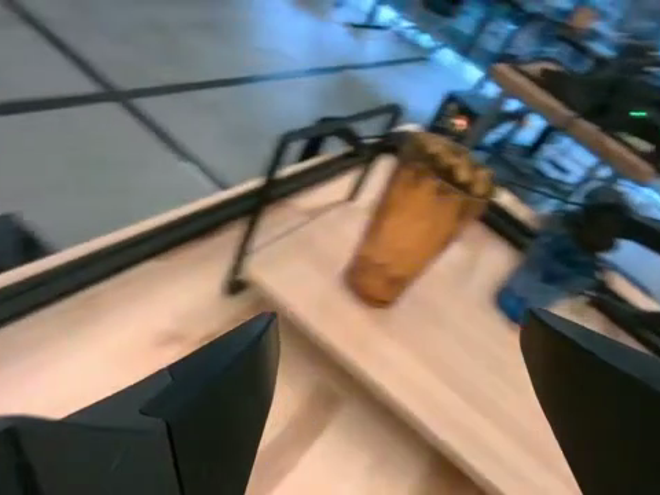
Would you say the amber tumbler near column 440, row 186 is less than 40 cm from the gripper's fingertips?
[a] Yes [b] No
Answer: a
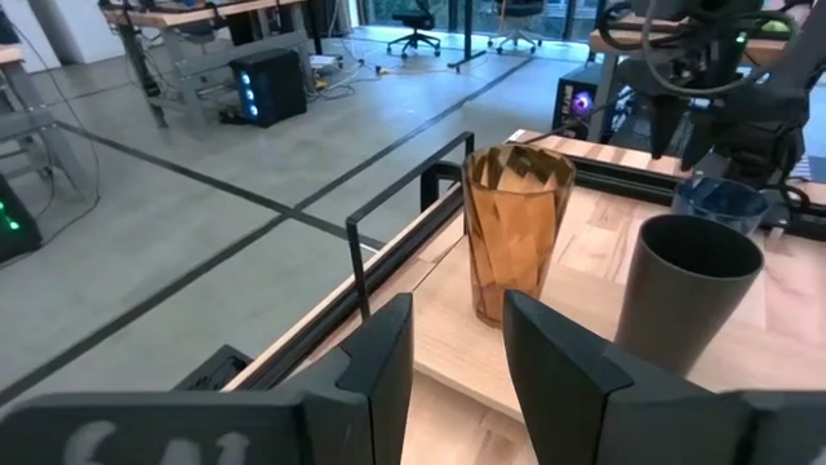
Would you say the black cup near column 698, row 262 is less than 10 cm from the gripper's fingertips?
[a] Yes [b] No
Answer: b
